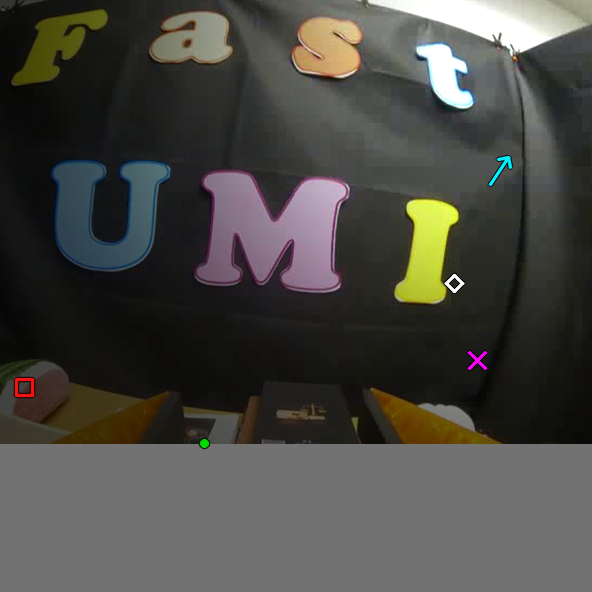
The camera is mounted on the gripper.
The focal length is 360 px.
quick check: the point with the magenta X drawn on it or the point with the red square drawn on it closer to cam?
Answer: the point with the red square drawn on it
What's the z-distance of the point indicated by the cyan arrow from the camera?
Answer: about 95 cm
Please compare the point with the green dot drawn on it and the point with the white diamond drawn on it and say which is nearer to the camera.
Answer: the point with the green dot drawn on it
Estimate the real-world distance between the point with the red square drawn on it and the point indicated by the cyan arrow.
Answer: about 140 cm
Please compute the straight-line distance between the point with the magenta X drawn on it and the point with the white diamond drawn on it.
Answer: about 29 cm
